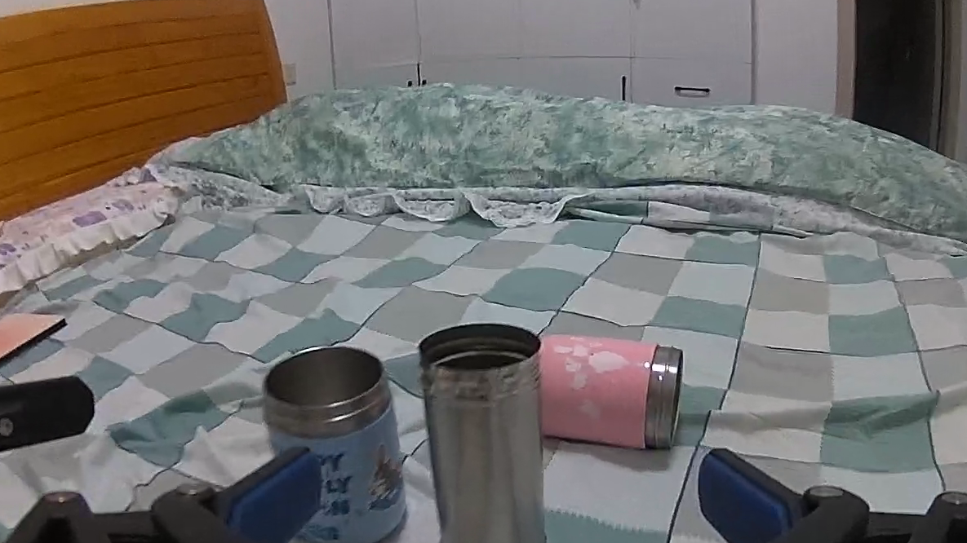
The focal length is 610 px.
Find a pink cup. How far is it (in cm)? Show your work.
Pixel: (609, 391)
Edge pixels: (604, 445), (613, 339)
Size in pixels = sqrt((613 - 604)^2 + (445 - 339)^2) = 106 px
Real size: about 7.7 cm
Distance from the camera = focal length * real size / size in pixels = 610 * 7.7 / 106 = 44.3 cm
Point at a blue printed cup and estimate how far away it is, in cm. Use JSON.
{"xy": [339, 448], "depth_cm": 32.0}
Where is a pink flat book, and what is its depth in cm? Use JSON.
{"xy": [17, 334], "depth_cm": 65.9}
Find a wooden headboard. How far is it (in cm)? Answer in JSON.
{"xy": [62, 106], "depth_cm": 118.5}
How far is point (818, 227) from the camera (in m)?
0.829
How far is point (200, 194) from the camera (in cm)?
117.8
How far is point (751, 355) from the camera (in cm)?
55.4
